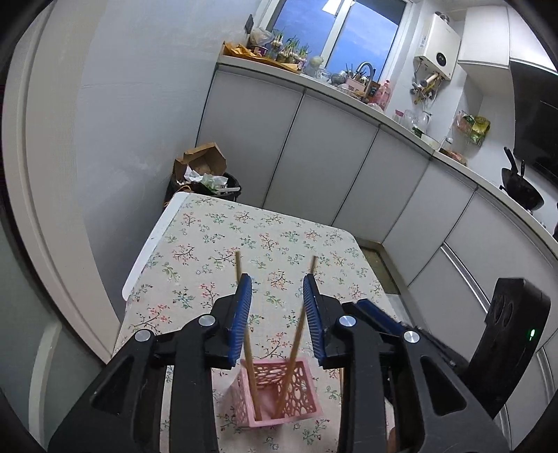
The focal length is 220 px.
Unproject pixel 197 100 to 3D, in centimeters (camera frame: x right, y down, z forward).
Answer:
(-31.9, -50.0, 69.2)

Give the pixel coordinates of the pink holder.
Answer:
(300,415)

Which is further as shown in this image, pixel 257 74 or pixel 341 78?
pixel 341 78

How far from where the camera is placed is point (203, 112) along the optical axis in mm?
821

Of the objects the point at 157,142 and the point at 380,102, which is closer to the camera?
the point at 157,142

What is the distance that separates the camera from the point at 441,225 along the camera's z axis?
0.849 metres

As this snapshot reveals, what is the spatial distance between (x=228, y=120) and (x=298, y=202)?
53.5cm

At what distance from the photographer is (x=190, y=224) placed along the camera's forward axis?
1.560 feet

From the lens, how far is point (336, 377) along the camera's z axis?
11.49 inches

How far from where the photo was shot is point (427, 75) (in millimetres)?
1058

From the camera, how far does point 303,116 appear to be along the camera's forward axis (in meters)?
0.860

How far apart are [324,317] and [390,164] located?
1.140m

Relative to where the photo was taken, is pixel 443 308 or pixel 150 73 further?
pixel 443 308

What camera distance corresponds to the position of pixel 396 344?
64mm

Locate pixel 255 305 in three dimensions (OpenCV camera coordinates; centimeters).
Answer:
(-4.3, 14.1, 37.5)

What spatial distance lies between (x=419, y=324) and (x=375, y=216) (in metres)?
0.667

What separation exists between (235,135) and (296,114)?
0.287 metres

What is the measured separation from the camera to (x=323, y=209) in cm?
113.5
